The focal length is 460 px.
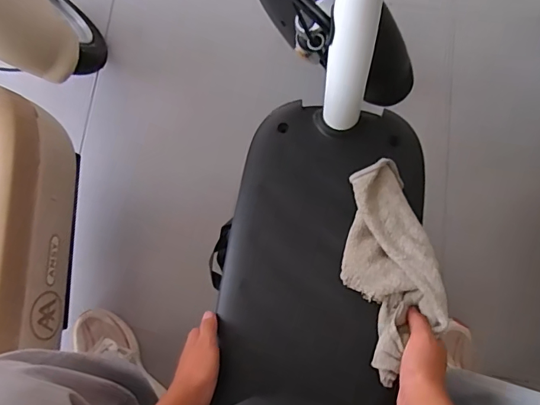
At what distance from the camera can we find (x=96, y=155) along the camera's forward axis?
1.036 m

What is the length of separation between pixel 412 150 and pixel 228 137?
2.077 ft

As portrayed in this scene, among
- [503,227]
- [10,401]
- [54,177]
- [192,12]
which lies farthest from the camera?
[192,12]

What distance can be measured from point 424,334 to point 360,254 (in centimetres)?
11.8

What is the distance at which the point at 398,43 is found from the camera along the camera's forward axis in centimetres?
77.3

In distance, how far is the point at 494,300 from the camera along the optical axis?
0.942 m

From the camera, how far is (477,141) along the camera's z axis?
1023mm

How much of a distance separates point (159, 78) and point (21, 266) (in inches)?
23.67

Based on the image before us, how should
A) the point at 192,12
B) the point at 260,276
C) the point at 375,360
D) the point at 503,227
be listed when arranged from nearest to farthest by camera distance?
the point at 375,360 < the point at 260,276 < the point at 503,227 < the point at 192,12

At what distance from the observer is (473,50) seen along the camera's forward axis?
1.071 metres

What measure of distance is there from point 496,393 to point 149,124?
0.894m

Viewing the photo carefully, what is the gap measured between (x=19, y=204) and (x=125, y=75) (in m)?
0.502

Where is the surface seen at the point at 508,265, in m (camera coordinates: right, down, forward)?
(0.485, 0.128, 0.933)

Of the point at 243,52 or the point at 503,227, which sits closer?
the point at 503,227

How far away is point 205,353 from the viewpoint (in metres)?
0.534

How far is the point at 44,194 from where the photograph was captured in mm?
694

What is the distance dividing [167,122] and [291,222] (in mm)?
619

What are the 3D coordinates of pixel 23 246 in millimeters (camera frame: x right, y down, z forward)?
(-348, 62, 649)

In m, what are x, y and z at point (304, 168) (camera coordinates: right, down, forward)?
(0.048, -0.048, 0.647)

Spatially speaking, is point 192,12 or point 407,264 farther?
point 192,12

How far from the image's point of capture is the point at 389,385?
0.538 metres

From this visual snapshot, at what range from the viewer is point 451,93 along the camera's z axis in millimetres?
1032

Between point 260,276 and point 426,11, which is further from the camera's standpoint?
point 426,11
